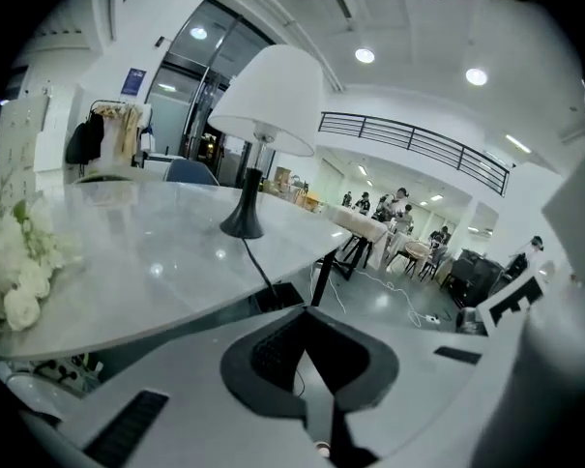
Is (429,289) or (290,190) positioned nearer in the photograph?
(429,289)

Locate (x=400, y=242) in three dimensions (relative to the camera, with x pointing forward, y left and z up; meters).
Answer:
(2.274, -1.967, -0.149)

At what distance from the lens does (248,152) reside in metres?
3.579

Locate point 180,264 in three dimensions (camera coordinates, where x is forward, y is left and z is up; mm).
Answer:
(164, 147, -39)

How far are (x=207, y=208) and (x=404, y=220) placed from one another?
4.747 metres

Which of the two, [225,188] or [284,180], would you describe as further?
[284,180]

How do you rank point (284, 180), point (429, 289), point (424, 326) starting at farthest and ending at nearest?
point (284, 180), point (429, 289), point (424, 326)

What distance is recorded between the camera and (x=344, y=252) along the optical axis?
2391 mm

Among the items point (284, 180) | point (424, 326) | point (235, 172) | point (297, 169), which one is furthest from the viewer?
point (297, 169)

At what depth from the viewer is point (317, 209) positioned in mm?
5260

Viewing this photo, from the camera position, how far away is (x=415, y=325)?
1081mm

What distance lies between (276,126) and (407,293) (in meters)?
2.450

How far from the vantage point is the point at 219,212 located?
36.9cm

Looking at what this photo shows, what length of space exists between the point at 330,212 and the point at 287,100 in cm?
138.1

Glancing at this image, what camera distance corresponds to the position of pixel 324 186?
5.409 metres

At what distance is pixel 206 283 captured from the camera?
156 mm

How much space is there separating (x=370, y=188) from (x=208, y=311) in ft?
19.925

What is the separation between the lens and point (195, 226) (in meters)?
0.263

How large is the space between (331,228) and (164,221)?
53.6 cm

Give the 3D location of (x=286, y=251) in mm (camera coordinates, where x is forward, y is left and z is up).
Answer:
(290, 12, -36)

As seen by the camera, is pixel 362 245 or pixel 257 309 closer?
pixel 257 309

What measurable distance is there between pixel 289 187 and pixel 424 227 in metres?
5.123

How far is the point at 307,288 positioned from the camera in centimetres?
130.2
